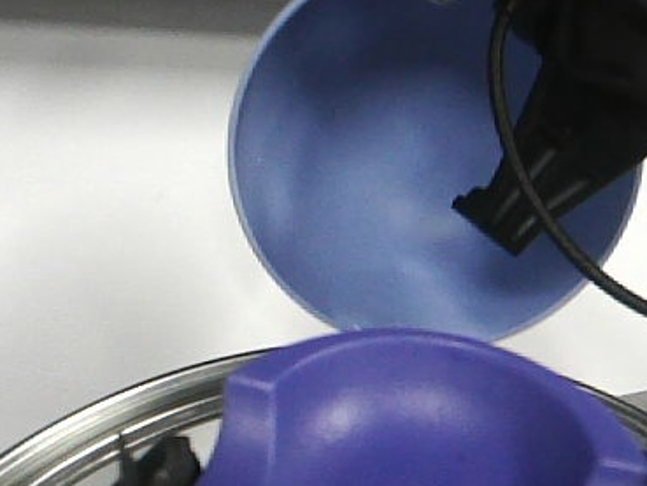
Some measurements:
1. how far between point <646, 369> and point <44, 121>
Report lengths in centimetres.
49.4 cm
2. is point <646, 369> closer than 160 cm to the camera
yep
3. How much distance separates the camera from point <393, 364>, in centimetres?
11.9 cm
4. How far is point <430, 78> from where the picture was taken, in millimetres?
325 mm
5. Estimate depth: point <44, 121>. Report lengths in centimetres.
45.5 cm
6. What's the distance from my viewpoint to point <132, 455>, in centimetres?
10.4 cm
